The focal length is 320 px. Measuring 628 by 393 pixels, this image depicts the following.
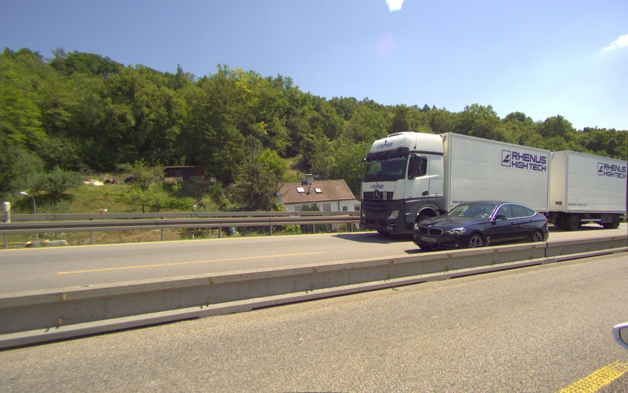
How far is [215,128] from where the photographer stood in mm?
55769

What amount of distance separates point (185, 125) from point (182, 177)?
1583 centimetres

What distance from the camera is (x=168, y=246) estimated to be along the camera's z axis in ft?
29.4

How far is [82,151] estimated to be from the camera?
2207 inches

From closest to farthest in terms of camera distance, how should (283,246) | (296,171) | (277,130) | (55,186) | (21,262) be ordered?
(21,262) → (283,246) → (55,186) → (296,171) → (277,130)

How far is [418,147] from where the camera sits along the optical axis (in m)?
12.0

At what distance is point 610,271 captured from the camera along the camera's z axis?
22.3 ft

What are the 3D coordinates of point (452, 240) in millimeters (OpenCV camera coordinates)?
(3901, 1140, 9231)

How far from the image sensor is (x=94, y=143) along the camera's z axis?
5759 cm

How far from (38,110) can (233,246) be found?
7328 centimetres

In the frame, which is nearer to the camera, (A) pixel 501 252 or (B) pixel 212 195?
(A) pixel 501 252

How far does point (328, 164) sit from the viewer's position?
60999 mm

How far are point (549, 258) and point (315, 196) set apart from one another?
3917 centimetres

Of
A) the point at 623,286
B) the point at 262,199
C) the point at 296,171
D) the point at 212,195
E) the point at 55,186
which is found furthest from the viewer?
the point at 296,171

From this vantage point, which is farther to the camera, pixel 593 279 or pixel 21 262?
pixel 21 262

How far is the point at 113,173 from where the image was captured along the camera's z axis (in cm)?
5626

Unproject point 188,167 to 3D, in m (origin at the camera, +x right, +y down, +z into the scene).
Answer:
(-23.44, -5.49, 59.27)

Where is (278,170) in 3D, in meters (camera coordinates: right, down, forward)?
(-6.38, -4.62, 54.42)

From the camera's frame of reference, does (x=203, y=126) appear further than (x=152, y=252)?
Yes

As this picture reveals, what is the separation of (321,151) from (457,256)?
6264 centimetres

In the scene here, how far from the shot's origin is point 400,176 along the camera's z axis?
486 inches

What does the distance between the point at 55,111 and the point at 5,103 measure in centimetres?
1051

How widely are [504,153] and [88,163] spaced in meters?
65.0
